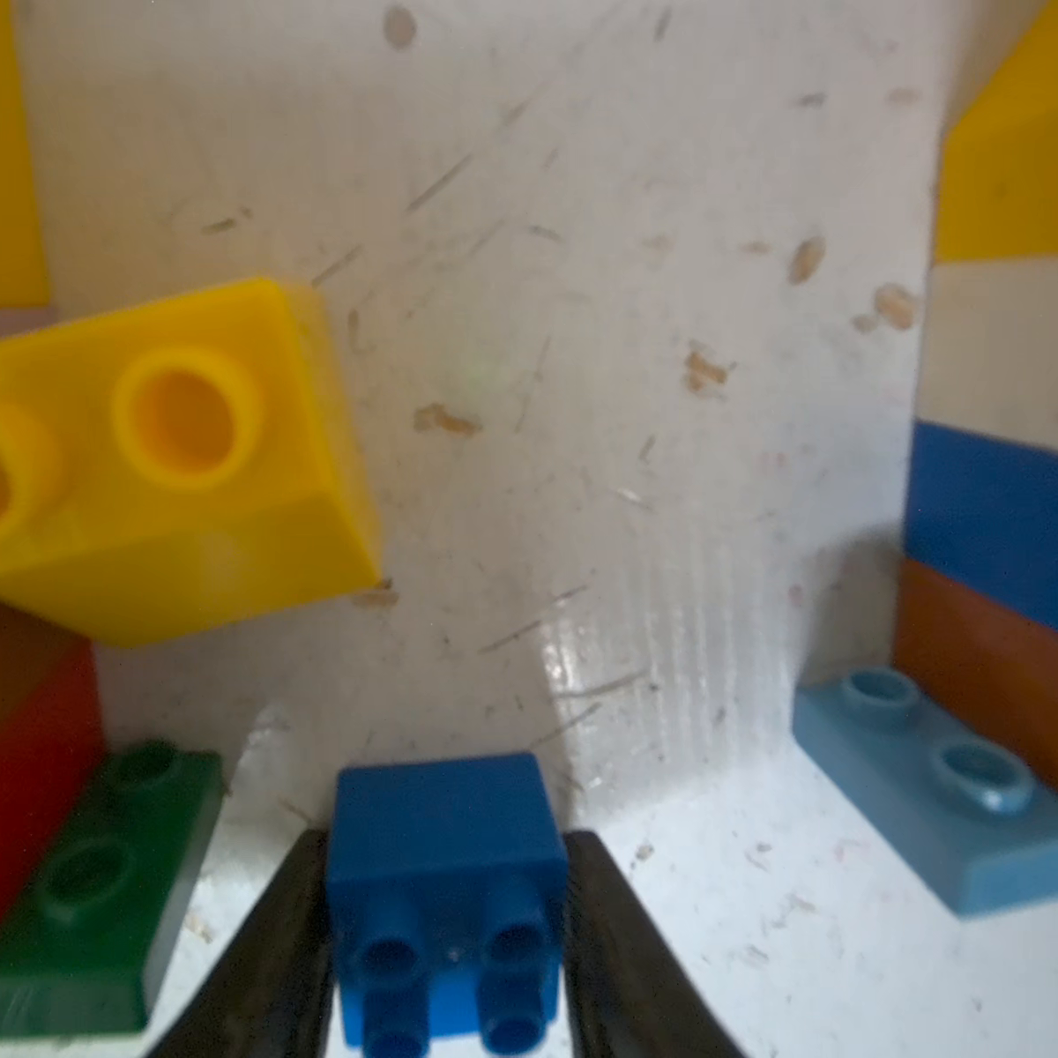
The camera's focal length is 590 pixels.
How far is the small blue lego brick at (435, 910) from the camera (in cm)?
7.1
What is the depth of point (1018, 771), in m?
0.070
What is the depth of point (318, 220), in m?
0.066
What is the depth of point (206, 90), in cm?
6.1
